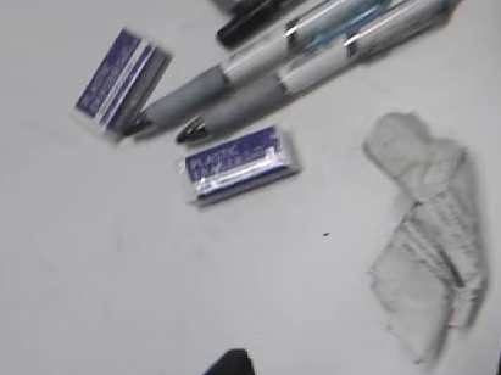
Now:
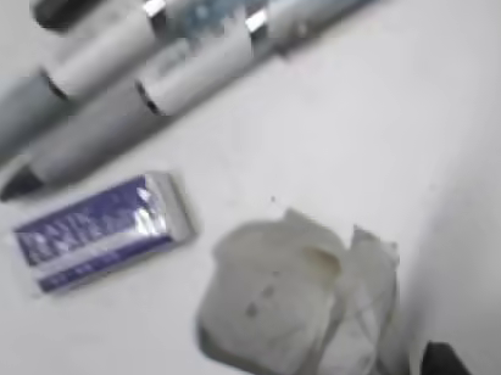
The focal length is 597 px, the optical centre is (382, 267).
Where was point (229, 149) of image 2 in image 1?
[326, 117]
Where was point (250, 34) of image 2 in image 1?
[346, 47]
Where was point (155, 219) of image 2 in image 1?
[278, 153]
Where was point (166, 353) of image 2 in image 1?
[269, 251]
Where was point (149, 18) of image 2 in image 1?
[287, 38]
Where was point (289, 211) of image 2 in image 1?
[360, 157]
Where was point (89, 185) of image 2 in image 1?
[235, 138]
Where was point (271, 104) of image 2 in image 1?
[355, 90]
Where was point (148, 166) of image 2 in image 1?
[274, 127]
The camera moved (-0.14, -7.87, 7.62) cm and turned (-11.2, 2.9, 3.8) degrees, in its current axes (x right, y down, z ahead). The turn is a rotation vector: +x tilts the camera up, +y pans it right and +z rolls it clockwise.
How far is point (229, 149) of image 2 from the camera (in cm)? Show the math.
Same point in image 1: (326, 117)
Lens distortion: small
Corrected for the turn = (326, 117) rotated by (11.2, -2.9, -3.8) degrees = (275, -11)
Shift in y = -11 - 149 = -160 px
Pixels from centre = -11 - 267 = -278 px
Depth = (focal length × move down - pixels from centre × move ahead) / shift = (597 × (-7.87) - (-278) × 7.62) / (-160) = (-4698.39 - (-2118.36)) / (-160) = -2580.03 / (-160) = 16.1 cm
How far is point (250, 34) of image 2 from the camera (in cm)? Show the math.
Same point in image 1: (346, 47)
Lens distortion: small
Corrected for the turn = (346, 47) rotated by (11.2, -2.9, -3.8) degrees = (290, -95)
Shift in y = -95 - 34 = -129 px
Pixels from centre = -95 - 267 = -362 px
Depth = (focal length × move down - pixels from centre × move ahead) / shift = (597 × (-7.87) - (-362) × 7.62) / (-129) = (-4698.39 - (-2758.44)) / (-129) = -1939.95 / (-129) = 15.0 cm
